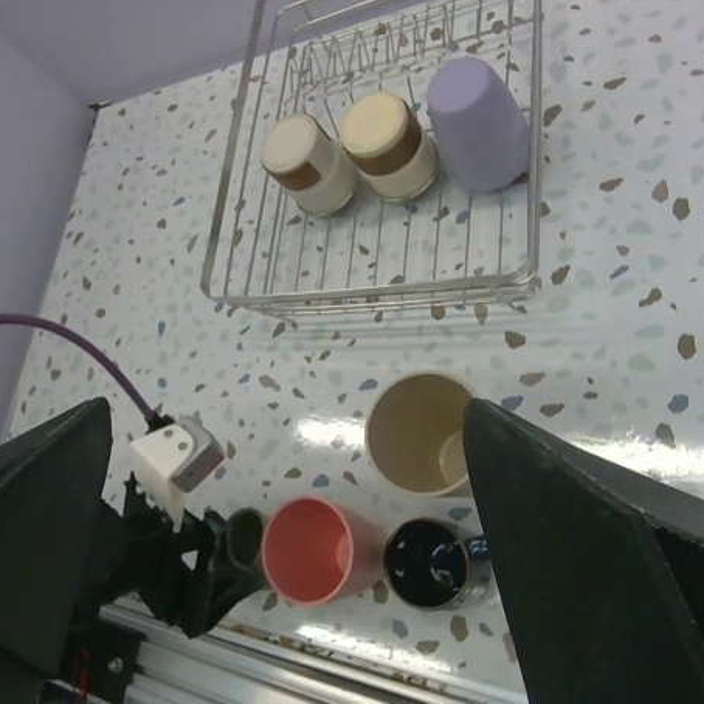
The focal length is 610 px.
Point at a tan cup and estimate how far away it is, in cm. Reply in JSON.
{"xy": [414, 424], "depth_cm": 47.9}
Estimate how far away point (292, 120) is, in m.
0.599
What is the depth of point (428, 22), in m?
0.703
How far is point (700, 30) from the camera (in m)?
0.537
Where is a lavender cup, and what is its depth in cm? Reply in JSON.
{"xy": [476, 118], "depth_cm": 48.1}
